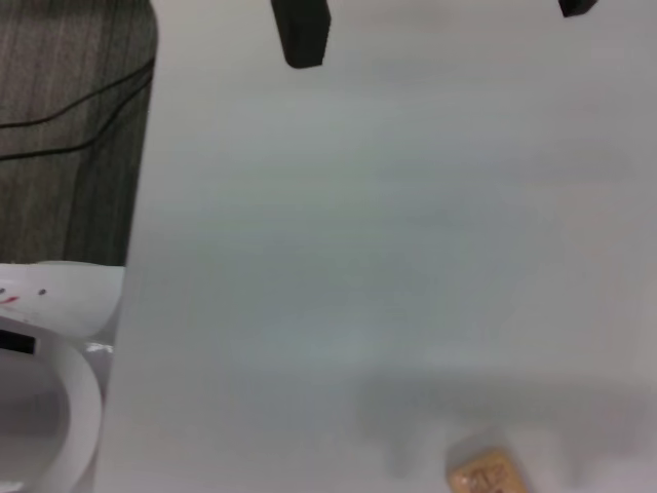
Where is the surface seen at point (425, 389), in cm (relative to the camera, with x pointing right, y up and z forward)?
(3.4, -5.4, 23.6)

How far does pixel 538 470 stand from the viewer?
0.224 m

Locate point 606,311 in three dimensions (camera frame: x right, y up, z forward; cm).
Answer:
(10.2, -2.4, 23.6)

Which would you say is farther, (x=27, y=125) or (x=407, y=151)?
(x=27, y=125)

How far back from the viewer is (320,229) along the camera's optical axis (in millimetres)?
261

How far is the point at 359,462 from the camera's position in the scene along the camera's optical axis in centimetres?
23.2

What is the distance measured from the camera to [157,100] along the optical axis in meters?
0.291

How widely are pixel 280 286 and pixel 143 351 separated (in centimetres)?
6.2

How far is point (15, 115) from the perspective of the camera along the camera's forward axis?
50.90 inches

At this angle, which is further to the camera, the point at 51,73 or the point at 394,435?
the point at 51,73

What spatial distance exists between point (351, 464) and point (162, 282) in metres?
0.107

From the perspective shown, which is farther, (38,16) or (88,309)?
(38,16)

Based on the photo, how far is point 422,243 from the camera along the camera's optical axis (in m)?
0.253

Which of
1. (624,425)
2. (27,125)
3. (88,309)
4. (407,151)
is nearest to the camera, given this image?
(624,425)

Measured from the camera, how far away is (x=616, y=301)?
236mm

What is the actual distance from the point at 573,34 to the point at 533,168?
65 mm

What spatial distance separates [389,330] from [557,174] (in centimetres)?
9.3

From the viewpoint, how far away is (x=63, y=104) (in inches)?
50.61

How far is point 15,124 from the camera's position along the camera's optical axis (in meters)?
1.287

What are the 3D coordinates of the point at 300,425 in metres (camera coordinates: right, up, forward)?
(-0.013, -0.068, 0.238)

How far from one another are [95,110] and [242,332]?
1.157 meters

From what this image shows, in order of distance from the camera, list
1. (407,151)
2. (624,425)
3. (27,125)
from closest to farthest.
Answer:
1. (624,425)
2. (407,151)
3. (27,125)

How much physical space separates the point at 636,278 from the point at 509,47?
0.112m
